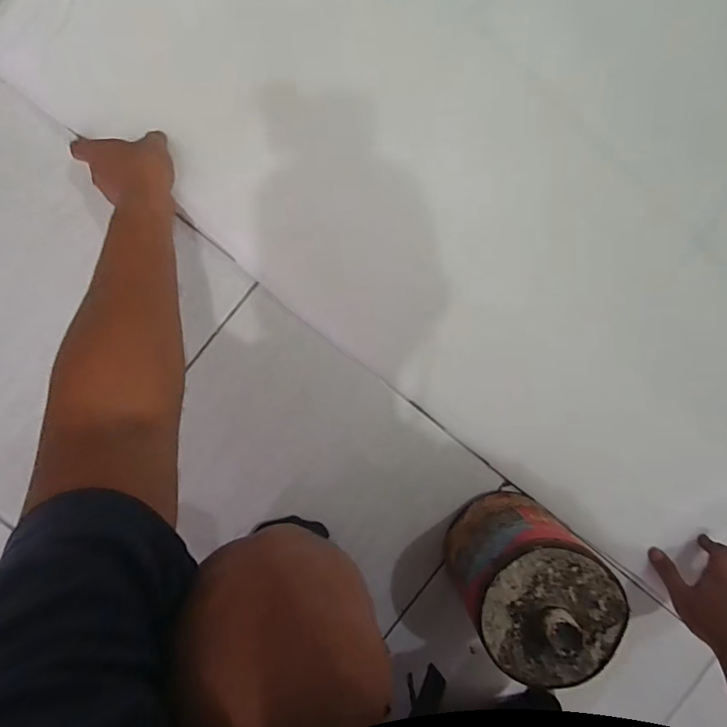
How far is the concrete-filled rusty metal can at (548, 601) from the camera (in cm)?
49.9
